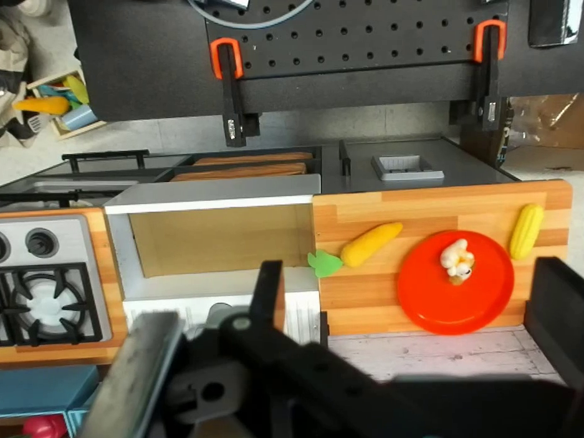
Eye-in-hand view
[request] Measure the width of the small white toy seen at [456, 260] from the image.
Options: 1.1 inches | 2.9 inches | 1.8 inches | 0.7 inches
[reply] 1.8 inches
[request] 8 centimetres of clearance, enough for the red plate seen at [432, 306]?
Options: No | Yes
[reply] No
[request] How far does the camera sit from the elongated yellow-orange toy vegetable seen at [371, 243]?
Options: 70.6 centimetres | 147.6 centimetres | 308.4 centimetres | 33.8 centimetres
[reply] 70.6 centimetres
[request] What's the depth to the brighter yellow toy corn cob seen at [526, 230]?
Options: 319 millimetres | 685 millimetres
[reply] 685 millimetres
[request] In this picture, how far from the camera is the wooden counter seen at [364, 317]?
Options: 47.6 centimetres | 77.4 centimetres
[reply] 77.4 centimetres
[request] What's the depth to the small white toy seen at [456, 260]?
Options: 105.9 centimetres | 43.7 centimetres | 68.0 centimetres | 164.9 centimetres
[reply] 68.0 centimetres
